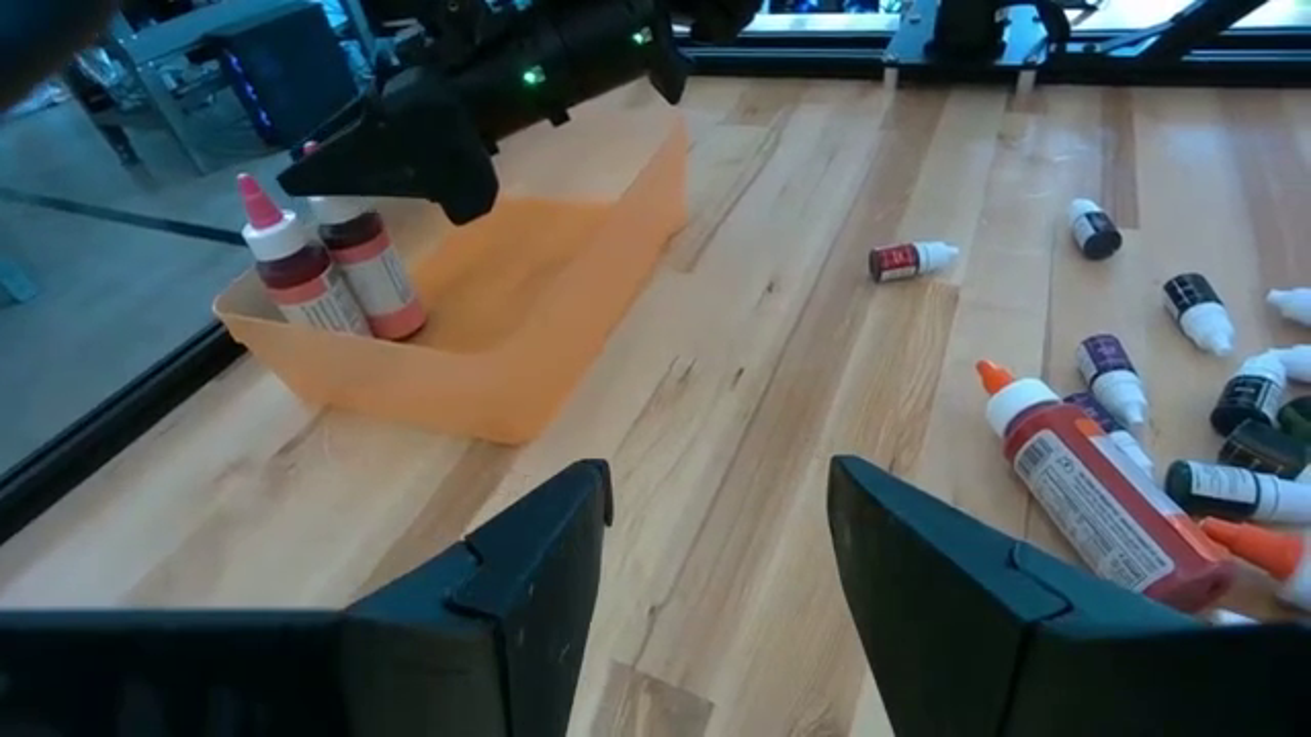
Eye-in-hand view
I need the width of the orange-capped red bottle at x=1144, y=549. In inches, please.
The estimated width of the orange-capped red bottle at x=1144, y=549 is 1.3 in.
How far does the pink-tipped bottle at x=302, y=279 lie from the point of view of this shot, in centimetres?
The camera is separated from the pink-tipped bottle at x=302, y=279 by 33.6 cm.
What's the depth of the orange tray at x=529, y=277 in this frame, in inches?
The camera sees the orange tray at x=529, y=277 at a depth of 17.2 in.
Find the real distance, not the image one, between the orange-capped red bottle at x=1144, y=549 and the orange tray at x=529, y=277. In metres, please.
The orange-capped red bottle at x=1144, y=549 and the orange tray at x=529, y=277 sit about 0.352 m from each other.
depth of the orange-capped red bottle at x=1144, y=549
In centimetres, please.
Relative to the camera, the orange-capped red bottle at x=1144, y=549 sits at a depth of 21.3 cm.
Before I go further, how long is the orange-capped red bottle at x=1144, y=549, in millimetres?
The actual length of the orange-capped red bottle at x=1144, y=549 is close to 114 mm.
